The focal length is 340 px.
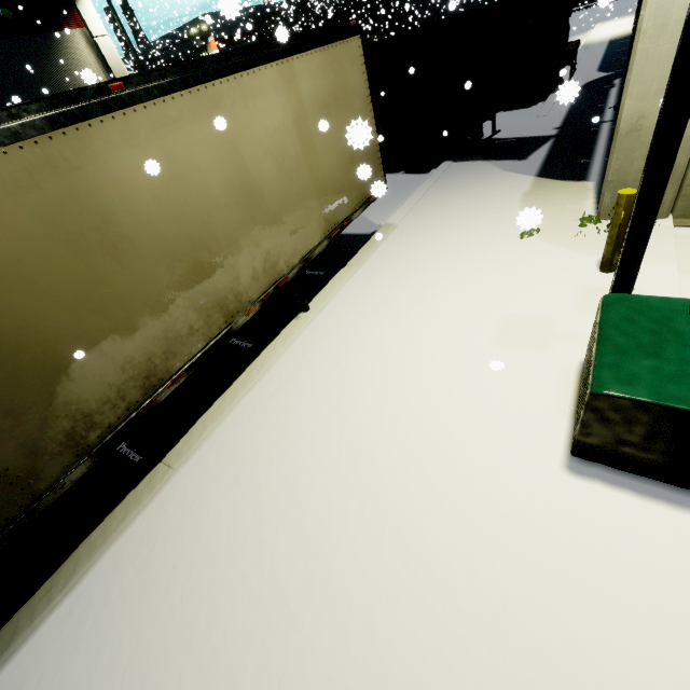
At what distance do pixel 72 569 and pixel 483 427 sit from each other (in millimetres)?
4721

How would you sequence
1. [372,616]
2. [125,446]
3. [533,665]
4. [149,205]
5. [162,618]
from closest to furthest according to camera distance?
[533,665], [372,616], [162,618], [149,205], [125,446]

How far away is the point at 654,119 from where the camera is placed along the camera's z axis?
5.09 m

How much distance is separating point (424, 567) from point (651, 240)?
6.01 m

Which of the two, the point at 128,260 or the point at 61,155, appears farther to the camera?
the point at 128,260

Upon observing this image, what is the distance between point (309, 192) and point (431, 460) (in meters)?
4.47

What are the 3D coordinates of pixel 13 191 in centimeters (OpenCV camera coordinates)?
(-266, -123, 277)

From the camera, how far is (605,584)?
2.59 m

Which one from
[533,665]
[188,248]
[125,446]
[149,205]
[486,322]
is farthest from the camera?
[125,446]

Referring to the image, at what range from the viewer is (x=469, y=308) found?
533 centimetres

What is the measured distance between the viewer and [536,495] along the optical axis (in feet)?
10.3

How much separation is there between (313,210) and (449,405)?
3.84 meters

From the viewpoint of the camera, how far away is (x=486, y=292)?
5523mm

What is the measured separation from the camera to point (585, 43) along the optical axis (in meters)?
20.6

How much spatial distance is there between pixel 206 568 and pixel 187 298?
2.93m

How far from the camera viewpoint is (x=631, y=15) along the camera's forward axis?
24.8m

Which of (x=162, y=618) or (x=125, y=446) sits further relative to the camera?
(x=125, y=446)

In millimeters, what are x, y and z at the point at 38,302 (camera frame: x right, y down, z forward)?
(-2683, -372, 3018)

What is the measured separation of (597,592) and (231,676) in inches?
114

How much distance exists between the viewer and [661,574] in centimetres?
255

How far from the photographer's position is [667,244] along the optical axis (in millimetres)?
5285

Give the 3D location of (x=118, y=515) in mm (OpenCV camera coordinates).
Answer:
(-2695, 2030, 4098)

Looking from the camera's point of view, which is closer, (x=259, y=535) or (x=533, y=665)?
(x=533, y=665)
